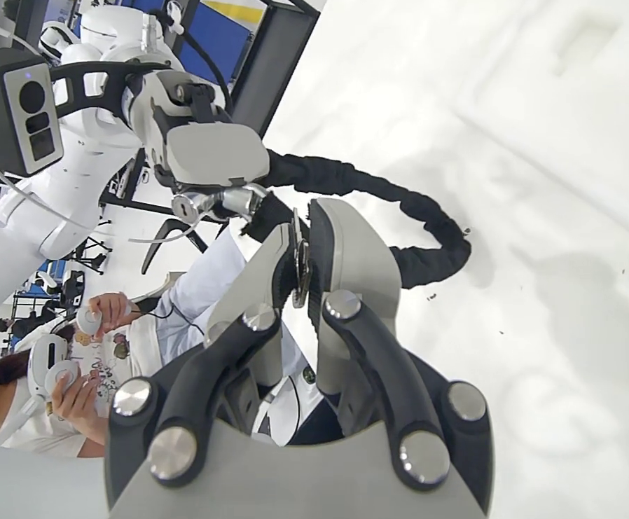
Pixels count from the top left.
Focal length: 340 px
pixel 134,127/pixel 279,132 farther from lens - pixel 279,132
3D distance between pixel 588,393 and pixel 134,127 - 17 inches
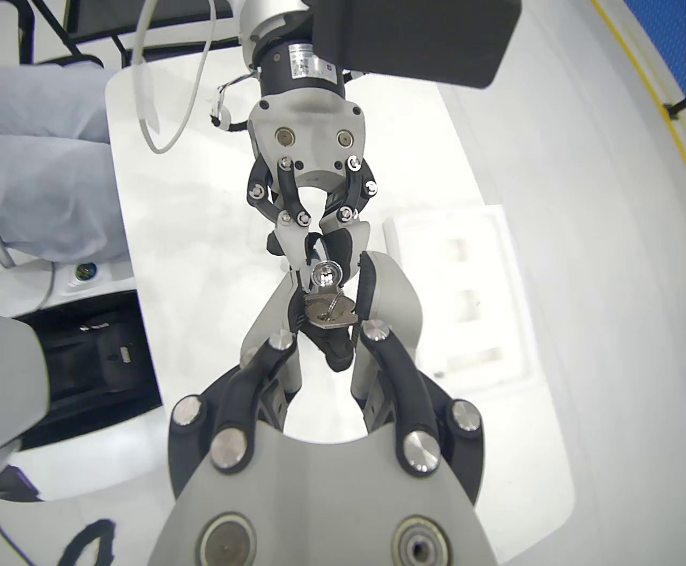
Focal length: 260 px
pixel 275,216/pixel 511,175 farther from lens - pixel 511,175
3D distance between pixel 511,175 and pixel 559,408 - 45 inches
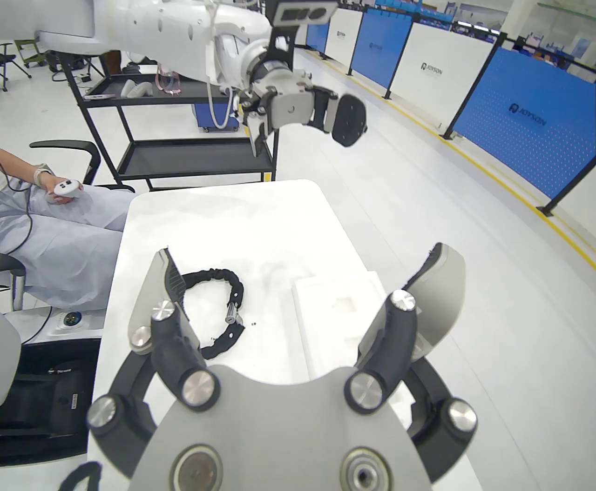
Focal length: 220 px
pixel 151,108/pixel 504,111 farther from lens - pixel 151,108
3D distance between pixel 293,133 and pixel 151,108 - 66 inches
